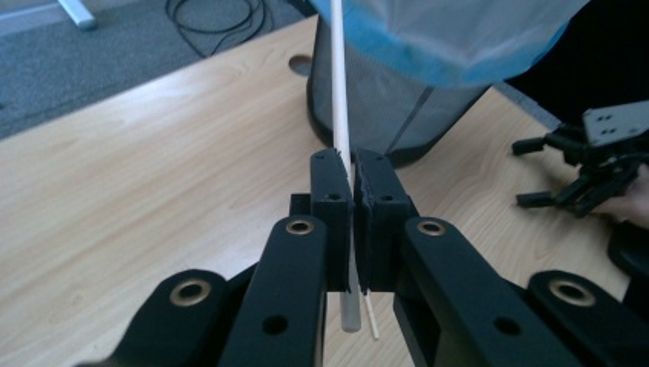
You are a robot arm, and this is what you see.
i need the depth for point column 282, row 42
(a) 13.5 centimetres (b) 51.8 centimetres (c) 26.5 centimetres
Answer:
(b)
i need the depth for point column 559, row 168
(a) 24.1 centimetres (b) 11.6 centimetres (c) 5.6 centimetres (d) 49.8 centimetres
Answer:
(d)
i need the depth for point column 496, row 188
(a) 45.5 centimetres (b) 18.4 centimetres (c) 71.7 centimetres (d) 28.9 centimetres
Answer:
(a)
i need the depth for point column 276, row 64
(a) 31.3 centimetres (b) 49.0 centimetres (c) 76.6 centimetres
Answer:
(b)
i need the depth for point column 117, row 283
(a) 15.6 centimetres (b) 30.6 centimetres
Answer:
(b)
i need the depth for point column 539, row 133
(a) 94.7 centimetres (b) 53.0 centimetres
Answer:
(b)
